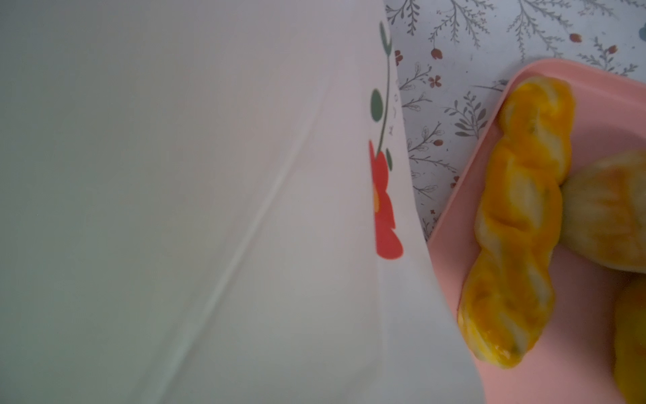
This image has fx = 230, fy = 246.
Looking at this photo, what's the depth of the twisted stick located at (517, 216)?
16.2 centimetres

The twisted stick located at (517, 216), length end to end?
19.8 centimetres

